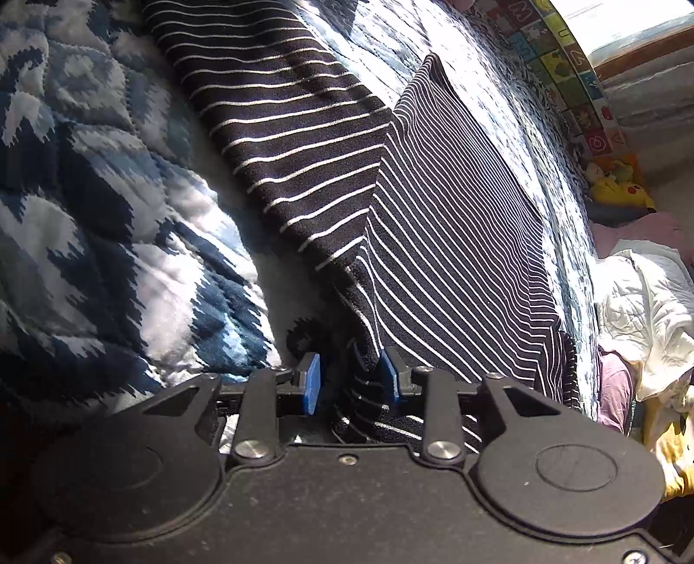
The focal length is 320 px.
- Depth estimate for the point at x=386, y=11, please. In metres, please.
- Approximately 0.353 metres
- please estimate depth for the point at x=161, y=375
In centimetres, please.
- Approximately 10.8 centimetres
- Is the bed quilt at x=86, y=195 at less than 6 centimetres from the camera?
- Nope
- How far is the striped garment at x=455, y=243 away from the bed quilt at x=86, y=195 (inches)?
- Approximately 9.4 inches
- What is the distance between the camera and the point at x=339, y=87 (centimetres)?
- Approximately 18.8 centimetres
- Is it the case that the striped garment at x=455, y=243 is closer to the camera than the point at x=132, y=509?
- Nope
